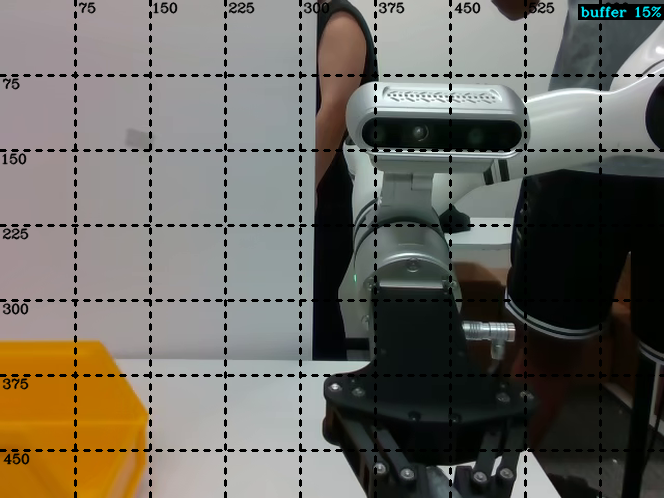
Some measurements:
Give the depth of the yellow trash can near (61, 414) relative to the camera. ~47.1 cm
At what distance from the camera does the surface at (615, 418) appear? ~216.9 cm
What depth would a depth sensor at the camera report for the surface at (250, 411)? ~63.2 cm
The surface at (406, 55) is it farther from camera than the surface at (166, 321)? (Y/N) Y
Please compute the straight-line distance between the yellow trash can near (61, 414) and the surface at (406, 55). ~235.6 cm
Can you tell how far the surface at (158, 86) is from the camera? ~72.0 cm
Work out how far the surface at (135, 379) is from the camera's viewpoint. ~70.8 cm
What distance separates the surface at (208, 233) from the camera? ~75.8 cm
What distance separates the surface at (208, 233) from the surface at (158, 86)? ~17.7 cm
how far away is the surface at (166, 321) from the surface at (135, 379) ~8.9 cm
